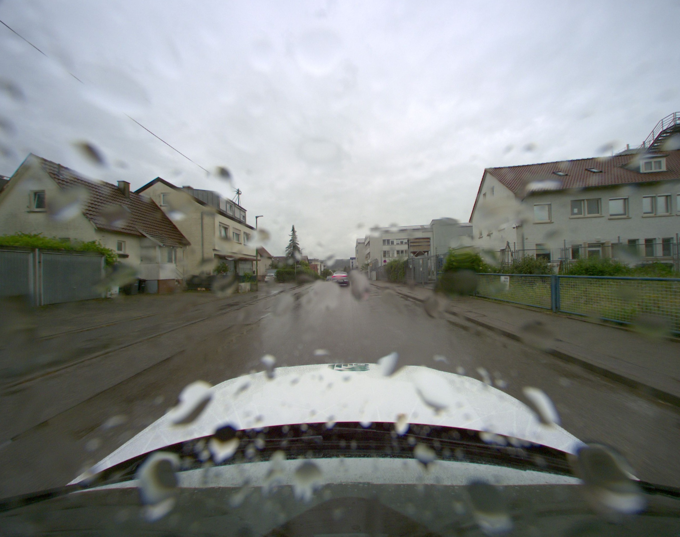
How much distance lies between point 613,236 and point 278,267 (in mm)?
49973

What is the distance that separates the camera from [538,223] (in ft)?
64.5

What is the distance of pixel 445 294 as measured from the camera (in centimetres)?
1403

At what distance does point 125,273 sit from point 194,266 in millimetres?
6007

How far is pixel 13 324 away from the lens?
23.5ft

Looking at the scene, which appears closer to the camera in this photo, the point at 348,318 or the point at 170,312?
the point at 348,318

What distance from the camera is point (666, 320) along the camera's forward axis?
4.88m

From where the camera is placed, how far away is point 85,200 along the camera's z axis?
13816mm

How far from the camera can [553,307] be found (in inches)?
288

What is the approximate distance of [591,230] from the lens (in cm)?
1897

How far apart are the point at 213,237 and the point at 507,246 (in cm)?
2488

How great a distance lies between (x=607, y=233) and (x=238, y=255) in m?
31.5

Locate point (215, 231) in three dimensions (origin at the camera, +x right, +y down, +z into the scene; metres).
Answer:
(-10.84, -2.94, 21.30)

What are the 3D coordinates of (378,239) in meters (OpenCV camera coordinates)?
(9.68, -7.88, 72.97)

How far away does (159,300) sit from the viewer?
13.1m

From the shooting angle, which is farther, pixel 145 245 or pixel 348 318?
pixel 145 245

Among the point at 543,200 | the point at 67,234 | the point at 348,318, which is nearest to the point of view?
the point at 348,318

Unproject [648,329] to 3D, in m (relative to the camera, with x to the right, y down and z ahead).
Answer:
(6.14, 1.24, 5.14)

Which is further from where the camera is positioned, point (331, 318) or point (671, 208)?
point (671, 208)

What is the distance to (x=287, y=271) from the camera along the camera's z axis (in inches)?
1806

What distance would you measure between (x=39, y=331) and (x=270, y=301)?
8347mm

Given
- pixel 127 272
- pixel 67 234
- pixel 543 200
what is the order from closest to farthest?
1. pixel 67 234
2. pixel 127 272
3. pixel 543 200

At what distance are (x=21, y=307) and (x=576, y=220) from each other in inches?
1250
